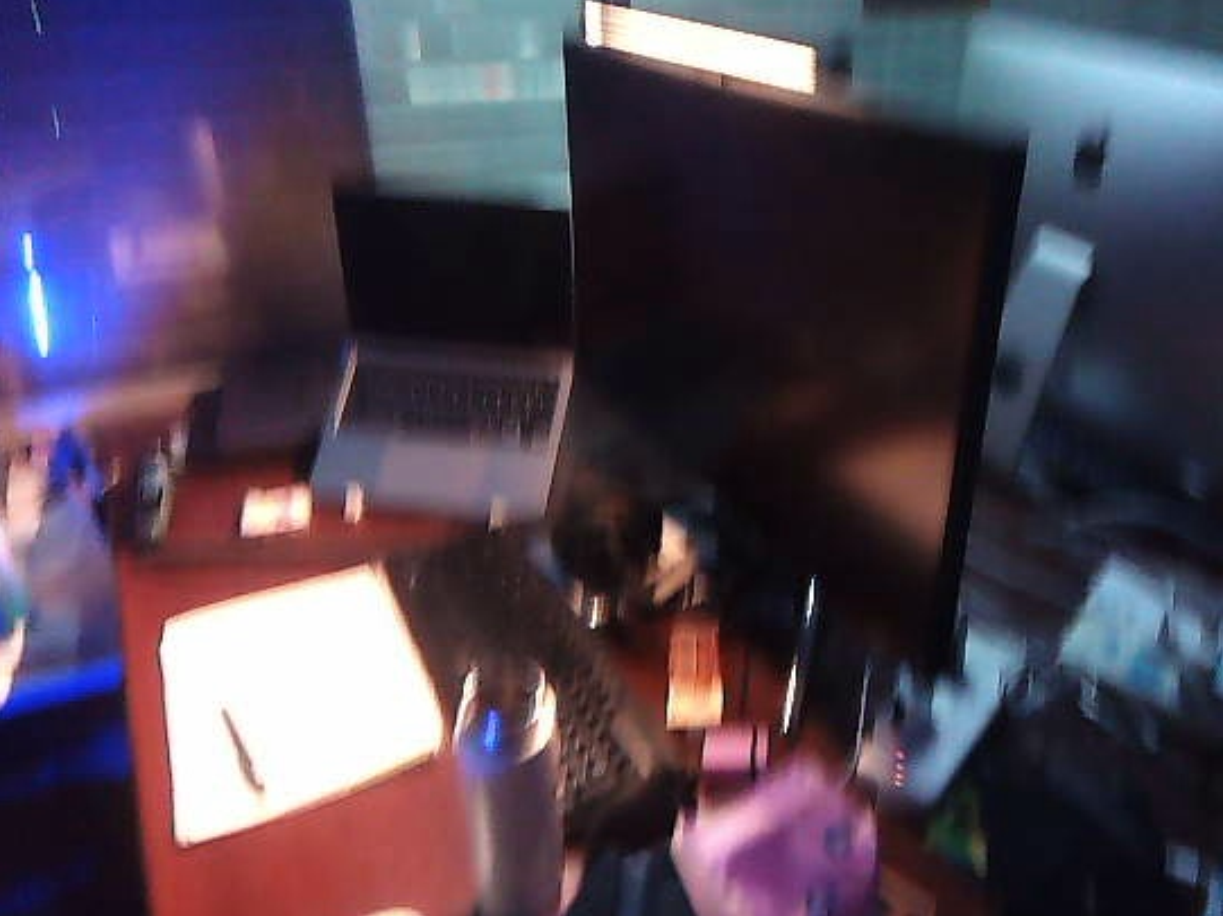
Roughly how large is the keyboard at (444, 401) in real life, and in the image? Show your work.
Physical size ≈ 27.4 cm
Edges: (349, 393), (553, 411)
Apparent size = √((553 - 349)² + (411 - 393)²) = 205 px
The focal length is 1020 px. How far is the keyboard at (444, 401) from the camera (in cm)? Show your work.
Distance from the camera = focal length × physical size / apparent size = 1020 × 27.4 / 205 = 136.3 cm
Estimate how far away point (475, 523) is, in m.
1.263
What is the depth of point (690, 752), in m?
0.920
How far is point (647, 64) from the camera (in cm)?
98.2
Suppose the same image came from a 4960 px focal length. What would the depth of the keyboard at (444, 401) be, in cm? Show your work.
Distance from the camera = focal length × physical size / apparent size = 4960 × 27.4 / 205 = 662.9 cm
